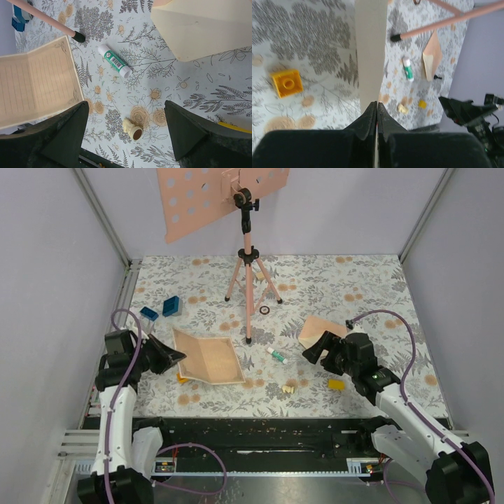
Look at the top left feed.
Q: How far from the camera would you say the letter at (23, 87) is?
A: 0.372m
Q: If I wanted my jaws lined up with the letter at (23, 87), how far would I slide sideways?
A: left by 0.257m
